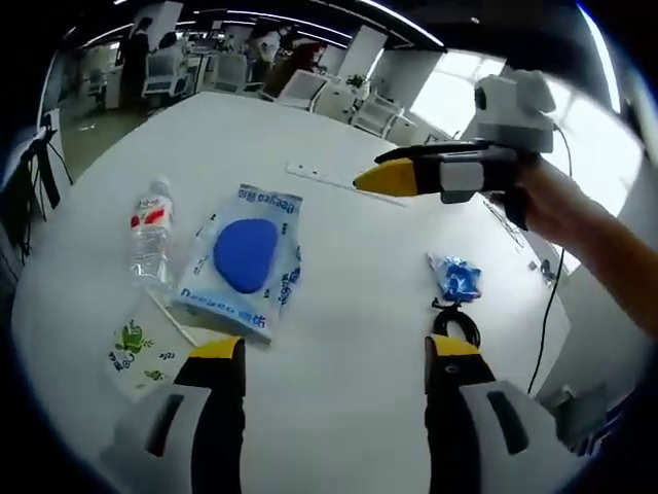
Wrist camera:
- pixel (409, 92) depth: 3556 mm
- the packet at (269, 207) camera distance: 298 mm
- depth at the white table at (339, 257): 309 mm
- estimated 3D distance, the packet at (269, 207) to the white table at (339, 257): 124 mm
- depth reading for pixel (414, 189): 148 mm
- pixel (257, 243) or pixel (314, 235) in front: pixel (257, 243)
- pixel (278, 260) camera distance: 257 mm
